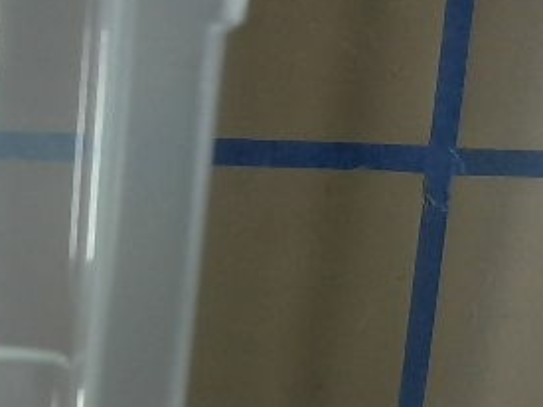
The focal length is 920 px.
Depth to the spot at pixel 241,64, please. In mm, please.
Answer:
311
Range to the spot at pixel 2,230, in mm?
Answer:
321
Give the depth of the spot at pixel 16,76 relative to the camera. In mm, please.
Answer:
305
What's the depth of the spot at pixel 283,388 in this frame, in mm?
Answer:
353
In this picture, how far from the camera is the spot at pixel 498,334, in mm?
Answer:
355
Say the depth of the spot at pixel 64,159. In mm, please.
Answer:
315
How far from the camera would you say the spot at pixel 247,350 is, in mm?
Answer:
346
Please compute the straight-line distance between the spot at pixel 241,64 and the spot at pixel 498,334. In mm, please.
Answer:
145
